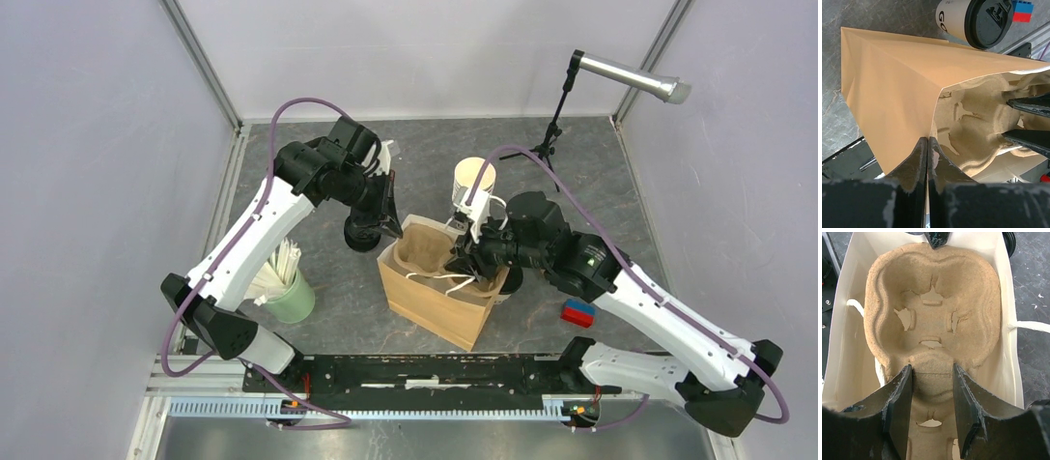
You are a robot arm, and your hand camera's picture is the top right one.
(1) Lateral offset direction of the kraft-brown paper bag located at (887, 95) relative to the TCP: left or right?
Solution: left
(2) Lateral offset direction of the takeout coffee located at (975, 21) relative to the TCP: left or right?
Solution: right
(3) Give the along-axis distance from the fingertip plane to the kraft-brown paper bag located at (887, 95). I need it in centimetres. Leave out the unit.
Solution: 5.2
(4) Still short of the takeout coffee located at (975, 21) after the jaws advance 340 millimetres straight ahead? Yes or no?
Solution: No
